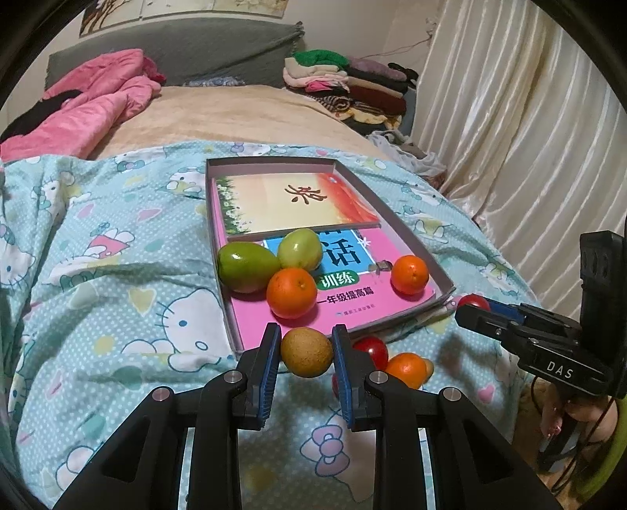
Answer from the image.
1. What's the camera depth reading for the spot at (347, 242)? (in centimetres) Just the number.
28.2
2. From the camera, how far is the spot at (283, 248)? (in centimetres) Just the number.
20.9
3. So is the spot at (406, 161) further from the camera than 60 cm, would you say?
yes
